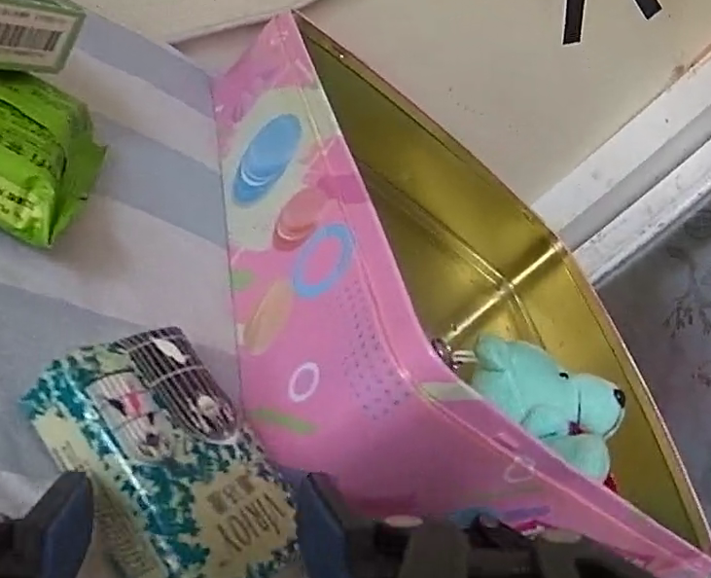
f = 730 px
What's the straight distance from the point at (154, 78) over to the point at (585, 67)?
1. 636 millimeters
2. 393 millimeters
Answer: 2.
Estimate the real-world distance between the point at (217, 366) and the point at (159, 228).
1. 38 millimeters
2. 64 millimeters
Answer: 2.
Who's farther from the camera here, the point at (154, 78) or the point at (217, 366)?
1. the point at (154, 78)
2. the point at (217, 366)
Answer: 1.
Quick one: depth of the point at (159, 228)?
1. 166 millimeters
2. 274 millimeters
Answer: 2.
